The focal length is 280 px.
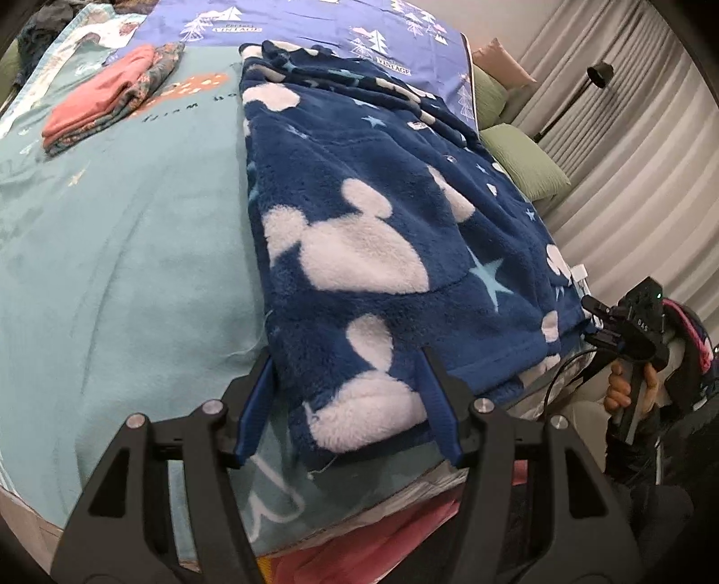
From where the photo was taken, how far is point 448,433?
0.069 meters

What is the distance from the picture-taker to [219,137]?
181 mm

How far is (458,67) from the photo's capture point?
982 mm

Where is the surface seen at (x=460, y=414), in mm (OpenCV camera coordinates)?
(34, 39, 71)

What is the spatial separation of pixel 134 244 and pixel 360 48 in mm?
1056

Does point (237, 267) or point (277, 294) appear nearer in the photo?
point (277, 294)

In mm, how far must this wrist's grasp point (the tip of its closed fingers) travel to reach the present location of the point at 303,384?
40

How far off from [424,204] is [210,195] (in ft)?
0.428

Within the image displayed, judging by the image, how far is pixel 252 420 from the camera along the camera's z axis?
0.074m

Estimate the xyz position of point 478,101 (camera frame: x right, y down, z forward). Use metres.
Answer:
(0.712, -0.989, 1.136)

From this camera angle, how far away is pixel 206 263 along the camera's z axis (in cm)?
12.5

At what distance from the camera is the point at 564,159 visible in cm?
101.5

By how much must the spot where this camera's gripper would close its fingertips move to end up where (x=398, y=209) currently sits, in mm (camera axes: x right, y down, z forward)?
(29, -76, 18)

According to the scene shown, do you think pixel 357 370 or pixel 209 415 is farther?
pixel 357 370

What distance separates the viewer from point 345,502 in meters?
0.104

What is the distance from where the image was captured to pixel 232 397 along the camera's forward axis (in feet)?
0.254

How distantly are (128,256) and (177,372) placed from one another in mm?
70

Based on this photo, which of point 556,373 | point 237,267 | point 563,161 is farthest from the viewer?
point 563,161

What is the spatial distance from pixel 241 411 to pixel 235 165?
15.8cm

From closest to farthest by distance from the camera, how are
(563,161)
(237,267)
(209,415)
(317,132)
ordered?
(209,415)
(237,267)
(317,132)
(563,161)

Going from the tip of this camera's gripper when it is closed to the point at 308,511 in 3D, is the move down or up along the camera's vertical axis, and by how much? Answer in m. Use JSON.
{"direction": "down", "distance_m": 0.068}

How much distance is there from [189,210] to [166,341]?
0.078m

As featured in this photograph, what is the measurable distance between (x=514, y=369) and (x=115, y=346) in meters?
0.218

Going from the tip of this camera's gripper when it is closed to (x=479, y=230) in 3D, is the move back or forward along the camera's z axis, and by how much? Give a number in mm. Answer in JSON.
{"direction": "forward", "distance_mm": 51}

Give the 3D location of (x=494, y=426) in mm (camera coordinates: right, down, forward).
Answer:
(42, 40, 63)

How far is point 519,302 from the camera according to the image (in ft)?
0.569
